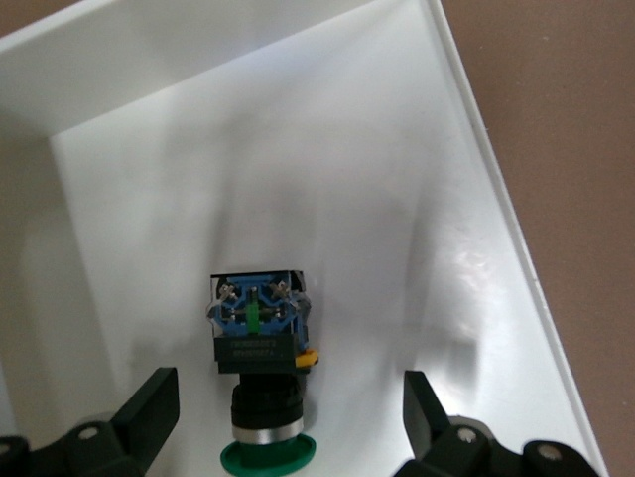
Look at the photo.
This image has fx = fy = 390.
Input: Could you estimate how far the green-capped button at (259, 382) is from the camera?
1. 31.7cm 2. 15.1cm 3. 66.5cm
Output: 2.
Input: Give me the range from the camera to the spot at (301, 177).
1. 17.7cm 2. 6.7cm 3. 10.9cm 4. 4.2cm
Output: 1.
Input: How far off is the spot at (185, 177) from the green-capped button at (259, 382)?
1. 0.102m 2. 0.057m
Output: 1.
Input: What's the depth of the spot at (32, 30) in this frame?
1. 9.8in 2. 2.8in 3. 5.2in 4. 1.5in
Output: 3.
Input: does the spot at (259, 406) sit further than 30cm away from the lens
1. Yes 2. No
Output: 2.
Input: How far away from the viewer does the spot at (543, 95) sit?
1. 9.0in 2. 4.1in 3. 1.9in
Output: 1.
